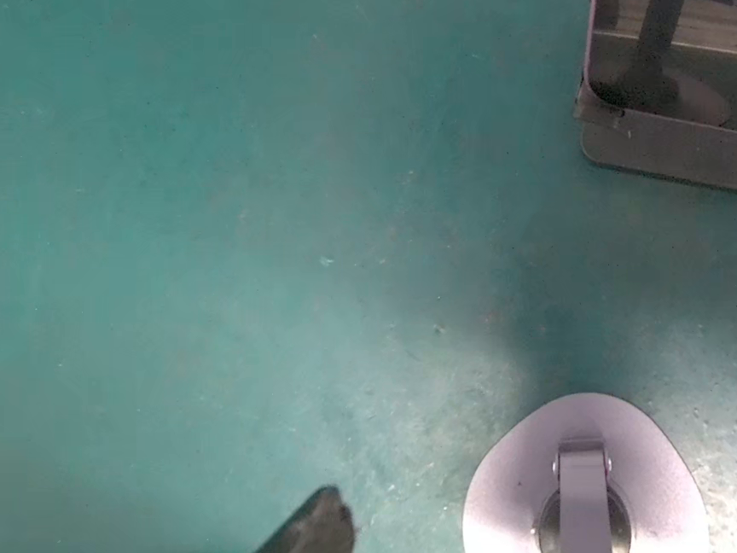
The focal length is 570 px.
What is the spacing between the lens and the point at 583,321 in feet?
0.671

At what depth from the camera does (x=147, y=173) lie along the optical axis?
26.6 centimetres

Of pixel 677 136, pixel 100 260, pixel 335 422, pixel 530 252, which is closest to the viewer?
pixel 677 136

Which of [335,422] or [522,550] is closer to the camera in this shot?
[522,550]

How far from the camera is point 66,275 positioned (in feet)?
0.911

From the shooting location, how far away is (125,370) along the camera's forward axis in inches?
10.57

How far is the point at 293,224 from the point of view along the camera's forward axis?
0.803 feet

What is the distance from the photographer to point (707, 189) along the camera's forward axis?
0.611 ft

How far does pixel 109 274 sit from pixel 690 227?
22.4 centimetres

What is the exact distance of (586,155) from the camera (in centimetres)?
19.9

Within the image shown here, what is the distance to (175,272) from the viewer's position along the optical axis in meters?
0.262

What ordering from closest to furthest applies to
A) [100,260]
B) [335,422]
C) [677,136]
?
[677,136] < [335,422] < [100,260]

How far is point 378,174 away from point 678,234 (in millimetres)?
117

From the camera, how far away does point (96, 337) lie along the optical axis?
0.895 feet

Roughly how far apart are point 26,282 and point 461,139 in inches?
6.96

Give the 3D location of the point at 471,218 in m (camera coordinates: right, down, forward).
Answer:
(0.039, -0.021, 0.219)

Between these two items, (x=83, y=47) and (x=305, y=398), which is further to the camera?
(x=83, y=47)

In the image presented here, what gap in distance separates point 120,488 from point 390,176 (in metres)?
0.146

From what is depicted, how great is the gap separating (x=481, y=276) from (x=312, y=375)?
0.072 meters

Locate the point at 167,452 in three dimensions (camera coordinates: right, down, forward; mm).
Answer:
(-67, 59, 262)

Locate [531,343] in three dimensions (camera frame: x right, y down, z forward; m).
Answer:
(0.060, 0.024, 0.212)

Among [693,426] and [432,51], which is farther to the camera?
[432,51]

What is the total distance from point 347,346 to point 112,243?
0.102m
